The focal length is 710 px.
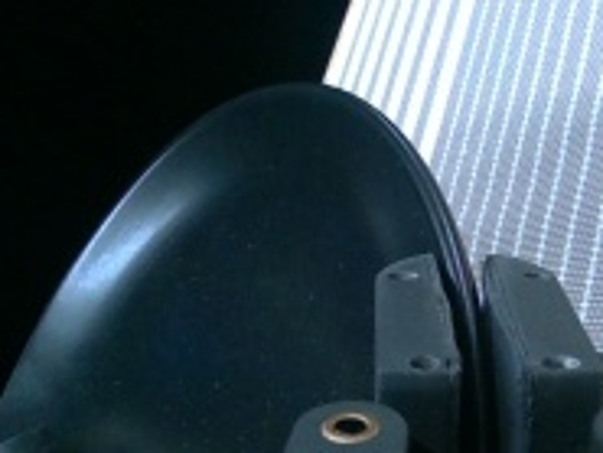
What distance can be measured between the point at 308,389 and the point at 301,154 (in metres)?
0.061

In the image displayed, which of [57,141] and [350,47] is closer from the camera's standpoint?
[350,47]

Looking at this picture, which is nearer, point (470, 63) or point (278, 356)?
point (278, 356)

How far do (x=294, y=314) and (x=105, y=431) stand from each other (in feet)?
0.261

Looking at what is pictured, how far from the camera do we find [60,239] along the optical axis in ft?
3.603

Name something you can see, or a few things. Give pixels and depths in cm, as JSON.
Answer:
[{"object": "plate", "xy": [206, 311], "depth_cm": 20.7}]

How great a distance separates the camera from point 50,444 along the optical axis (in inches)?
8.81

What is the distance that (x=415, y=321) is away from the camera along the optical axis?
87mm

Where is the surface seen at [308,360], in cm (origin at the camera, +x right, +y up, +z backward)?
(0.2, -3.2, -17.1)

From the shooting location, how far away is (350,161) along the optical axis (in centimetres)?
17.1

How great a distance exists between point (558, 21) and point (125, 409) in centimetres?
22.9

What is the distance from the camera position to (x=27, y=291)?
3.571ft

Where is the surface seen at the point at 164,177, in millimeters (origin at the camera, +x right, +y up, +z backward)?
(-42, 15, -235)

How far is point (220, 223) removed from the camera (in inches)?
8.37

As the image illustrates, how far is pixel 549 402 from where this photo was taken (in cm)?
7.3

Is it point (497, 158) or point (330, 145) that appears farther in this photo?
point (497, 158)

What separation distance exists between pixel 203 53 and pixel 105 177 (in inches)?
9.65

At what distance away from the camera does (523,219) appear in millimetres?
265
